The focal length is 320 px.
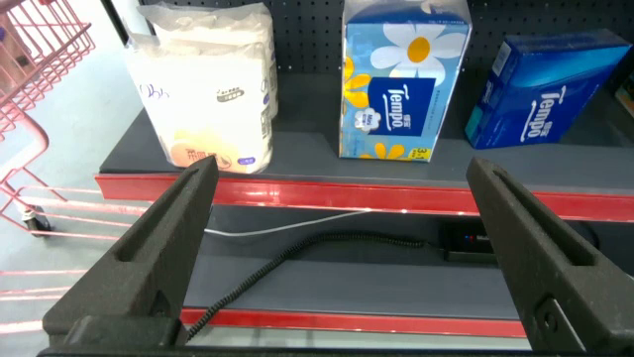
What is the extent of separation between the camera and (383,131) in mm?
440

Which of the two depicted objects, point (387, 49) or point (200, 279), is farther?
point (200, 279)

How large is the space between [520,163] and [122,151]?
0.609m

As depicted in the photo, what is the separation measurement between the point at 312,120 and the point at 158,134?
235mm

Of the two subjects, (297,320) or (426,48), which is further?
(297,320)

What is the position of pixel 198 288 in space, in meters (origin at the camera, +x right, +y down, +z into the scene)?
(-0.286, 0.258, 0.777)

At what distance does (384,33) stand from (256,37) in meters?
0.186

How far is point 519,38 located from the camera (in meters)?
0.413

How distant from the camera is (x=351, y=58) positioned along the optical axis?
370mm

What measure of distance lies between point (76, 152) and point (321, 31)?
43.98 inches

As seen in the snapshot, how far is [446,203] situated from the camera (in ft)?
1.478

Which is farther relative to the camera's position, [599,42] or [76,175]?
[76,175]

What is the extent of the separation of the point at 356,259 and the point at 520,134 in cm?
47.3

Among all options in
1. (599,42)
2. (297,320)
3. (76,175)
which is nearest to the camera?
(599,42)

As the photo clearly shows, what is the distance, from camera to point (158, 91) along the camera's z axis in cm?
39.1

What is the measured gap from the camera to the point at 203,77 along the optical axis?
1.228ft

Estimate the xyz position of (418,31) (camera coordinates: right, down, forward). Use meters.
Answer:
(0.107, -0.159, 0.345)

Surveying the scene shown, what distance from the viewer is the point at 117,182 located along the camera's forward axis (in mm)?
474

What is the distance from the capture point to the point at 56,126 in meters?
1.305

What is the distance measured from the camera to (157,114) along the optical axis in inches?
16.44

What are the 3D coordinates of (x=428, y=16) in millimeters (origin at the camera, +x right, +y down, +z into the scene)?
(117, -175, 345)

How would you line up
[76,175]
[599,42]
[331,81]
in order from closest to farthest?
[599,42], [331,81], [76,175]

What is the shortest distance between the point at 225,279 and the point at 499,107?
679 mm
